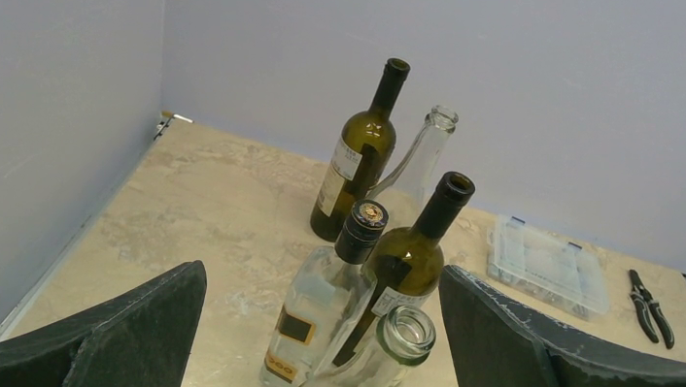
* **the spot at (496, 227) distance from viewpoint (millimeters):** 764
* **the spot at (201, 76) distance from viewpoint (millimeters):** 733
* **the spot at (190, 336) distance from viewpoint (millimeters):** 133
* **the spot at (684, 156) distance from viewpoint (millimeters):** 741
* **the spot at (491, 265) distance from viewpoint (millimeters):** 711
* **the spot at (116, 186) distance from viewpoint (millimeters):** 652
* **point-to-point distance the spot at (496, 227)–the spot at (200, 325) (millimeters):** 531
